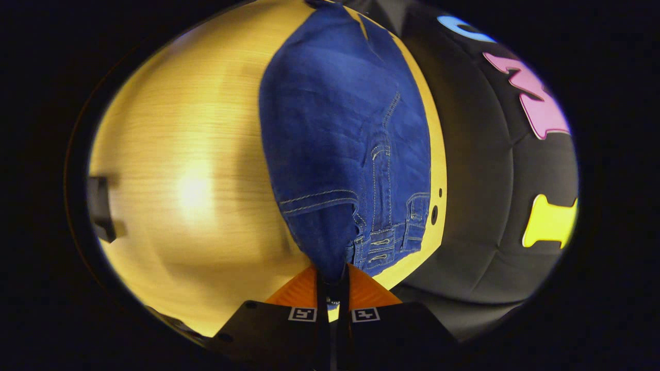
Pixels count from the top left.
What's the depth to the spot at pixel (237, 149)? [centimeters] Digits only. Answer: 11.5
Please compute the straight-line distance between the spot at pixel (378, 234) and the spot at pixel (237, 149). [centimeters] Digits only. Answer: 19.1
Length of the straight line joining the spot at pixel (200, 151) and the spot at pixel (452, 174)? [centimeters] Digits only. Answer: 59.4
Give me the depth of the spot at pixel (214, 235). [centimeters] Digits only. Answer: 10.4
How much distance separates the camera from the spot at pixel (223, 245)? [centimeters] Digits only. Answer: 10.8
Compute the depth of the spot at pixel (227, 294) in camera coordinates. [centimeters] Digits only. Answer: 10.0
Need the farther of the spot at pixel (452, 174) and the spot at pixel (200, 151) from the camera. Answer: spot at pixel (452, 174)
